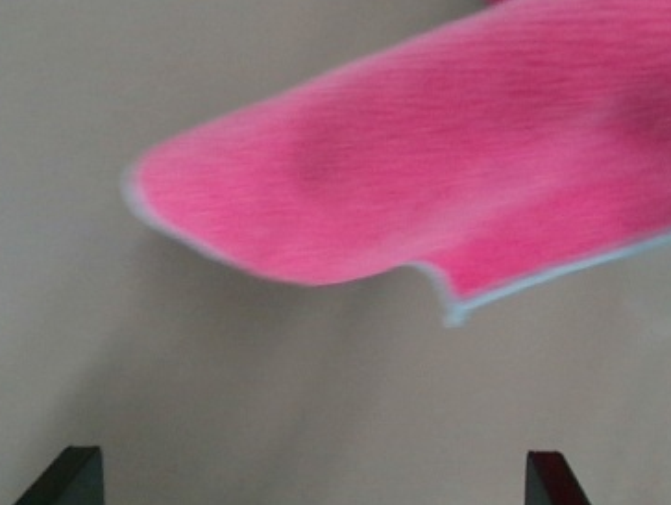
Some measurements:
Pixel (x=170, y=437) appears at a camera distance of 41.1 cm.
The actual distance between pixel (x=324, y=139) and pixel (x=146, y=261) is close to 19.0 cm.
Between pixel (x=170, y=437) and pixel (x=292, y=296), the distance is 10.7 cm.
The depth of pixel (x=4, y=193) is 37.5 cm.
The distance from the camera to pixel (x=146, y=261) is 40.8 cm.
